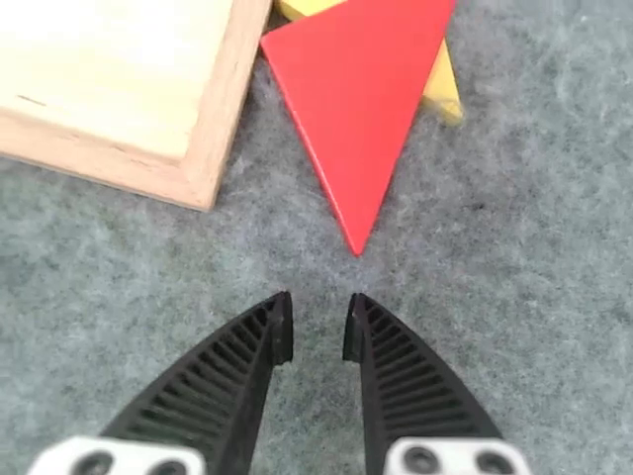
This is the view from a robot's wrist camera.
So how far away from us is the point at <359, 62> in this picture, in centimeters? Looking through the camera, the point at <359, 62> is about 13.5cm away.
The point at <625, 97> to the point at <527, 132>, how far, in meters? Measured in 3D, the distance from the point at <625, 97> to the point at <527, 132> is 0.042m.
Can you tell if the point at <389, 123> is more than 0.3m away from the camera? nope
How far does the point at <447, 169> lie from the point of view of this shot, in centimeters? Along the camera's viewing axis, the point at <447, 169> is 14.8cm out.
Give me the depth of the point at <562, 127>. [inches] The depth of the point at <562, 127> is 6.1in.
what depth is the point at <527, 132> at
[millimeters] The depth of the point at <527, 132> is 153mm.
